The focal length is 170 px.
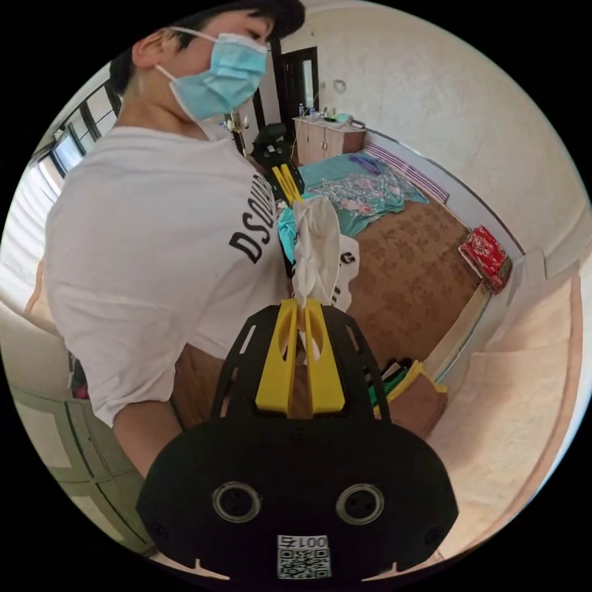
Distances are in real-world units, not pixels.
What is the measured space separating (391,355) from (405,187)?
75.73 inches

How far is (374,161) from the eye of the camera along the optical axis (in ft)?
5.773

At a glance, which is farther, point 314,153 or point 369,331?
point 314,153

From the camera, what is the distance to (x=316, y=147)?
223.1cm

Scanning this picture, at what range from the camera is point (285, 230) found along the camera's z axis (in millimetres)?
1130

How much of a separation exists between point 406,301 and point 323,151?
8.861 ft

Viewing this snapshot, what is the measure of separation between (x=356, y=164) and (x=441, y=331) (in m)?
2.196

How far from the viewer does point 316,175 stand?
1697mm

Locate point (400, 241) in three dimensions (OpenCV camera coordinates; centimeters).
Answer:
(86.9, -50.9, 126.4)

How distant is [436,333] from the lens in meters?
0.972

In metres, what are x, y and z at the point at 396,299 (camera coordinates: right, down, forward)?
(0.684, -0.016, 1.090)

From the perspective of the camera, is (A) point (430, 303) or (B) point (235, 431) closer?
(B) point (235, 431)

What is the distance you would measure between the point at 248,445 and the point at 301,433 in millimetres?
17

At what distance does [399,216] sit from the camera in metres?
1.375

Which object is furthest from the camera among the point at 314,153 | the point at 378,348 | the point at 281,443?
the point at 314,153

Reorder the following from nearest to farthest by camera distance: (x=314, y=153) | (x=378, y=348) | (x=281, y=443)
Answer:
(x=281, y=443) → (x=378, y=348) → (x=314, y=153)

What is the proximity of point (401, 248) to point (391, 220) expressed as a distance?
338 millimetres

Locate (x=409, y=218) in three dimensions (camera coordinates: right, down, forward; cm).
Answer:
(108.9, -80.6, 136.4)

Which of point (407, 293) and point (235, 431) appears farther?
point (407, 293)

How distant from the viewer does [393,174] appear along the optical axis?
1677mm

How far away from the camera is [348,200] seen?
57.92 inches

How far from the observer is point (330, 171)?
173.0 centimetres

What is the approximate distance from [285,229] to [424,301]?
1.131 metres
